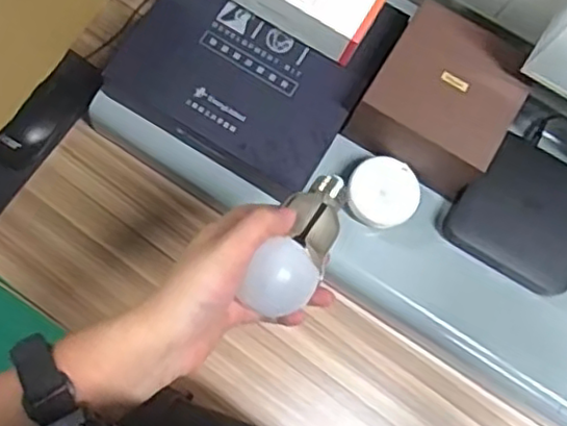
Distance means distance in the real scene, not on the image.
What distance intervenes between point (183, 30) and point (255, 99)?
9.2 cm

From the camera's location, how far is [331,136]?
0.625 meters

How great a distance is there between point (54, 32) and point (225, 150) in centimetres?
17.9

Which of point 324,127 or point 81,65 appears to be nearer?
point 324,127

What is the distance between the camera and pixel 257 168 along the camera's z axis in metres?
0.577

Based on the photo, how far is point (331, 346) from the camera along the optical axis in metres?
0.656

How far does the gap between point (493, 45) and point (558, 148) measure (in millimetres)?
163

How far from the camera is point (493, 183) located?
624 millimetres

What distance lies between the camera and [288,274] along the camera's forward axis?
435mm

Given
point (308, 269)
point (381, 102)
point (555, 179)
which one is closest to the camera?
point (308, 269)

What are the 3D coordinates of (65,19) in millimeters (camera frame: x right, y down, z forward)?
(-188, -167, 562)

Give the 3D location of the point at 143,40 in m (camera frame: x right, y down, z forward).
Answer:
(-0.127, -0.155, 0.594)

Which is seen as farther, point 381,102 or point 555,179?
point 555,179

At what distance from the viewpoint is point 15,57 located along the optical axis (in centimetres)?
53.7

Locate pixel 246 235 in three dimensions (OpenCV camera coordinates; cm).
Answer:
(-2.3, 1.4, 41.1)

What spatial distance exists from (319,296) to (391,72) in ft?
0.716

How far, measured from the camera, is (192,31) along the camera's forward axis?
594 millimetres

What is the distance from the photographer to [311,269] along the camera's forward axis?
1.441ft

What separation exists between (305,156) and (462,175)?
14.2cm

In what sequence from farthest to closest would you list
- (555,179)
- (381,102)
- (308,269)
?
(555,179) > (381,102) > (308,269)

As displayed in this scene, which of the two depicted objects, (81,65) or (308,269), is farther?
(81,65)

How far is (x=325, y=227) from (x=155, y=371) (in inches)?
5.57

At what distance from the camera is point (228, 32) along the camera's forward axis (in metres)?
0.600
